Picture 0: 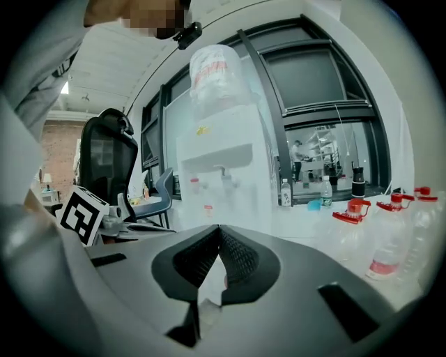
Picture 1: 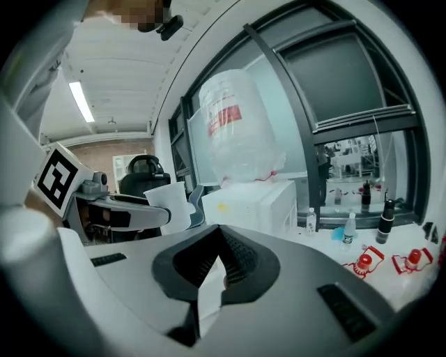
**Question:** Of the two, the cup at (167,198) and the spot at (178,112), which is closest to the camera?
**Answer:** the cup at (167,198)

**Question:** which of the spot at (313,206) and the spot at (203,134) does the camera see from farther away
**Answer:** the spot at (203,134)

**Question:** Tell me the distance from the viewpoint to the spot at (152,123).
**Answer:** 2.622 m

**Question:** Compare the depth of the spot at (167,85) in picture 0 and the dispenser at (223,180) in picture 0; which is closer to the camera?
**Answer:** the dispenser at (223,180) in picture 0

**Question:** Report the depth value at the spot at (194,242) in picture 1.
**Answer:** 0.070 m

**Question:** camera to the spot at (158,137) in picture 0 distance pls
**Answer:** 1.571 m

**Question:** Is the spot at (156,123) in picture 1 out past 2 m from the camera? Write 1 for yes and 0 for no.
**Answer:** 1

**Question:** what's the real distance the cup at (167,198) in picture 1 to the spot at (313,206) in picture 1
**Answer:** 0.847 m

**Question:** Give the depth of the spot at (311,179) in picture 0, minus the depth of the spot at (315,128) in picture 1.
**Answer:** 0.190 m

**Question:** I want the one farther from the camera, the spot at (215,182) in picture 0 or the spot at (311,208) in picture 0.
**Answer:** the spot at (311,208) in picture 0

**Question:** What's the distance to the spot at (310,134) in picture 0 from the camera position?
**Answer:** 0.674 m

